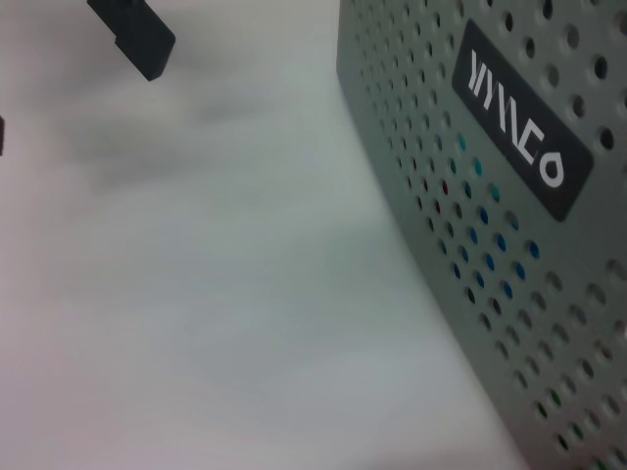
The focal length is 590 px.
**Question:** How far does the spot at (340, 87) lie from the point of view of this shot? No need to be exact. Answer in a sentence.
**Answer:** The range from the camera to the spot at (340, 87) is 12 inches.

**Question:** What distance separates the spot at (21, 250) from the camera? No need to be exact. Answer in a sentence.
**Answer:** Relative to the camera, the spot at (21, 250) sits at a depth of 10 inches.

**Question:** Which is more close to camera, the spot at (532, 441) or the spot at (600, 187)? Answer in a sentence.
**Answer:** Weighing the spot at (532, 441) against the spot at (600, 187) for camera distance, the nearer is the spot at (600, 187).

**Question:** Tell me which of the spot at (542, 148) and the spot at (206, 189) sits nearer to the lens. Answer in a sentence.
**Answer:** For the spot at (542, 148) versus the spot at (206, 189), closer to the camera is the spot at (542, 148).

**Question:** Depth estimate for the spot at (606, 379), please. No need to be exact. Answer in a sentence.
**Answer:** The camera sees the spot at (606, 379) at a depth of 6 inches.

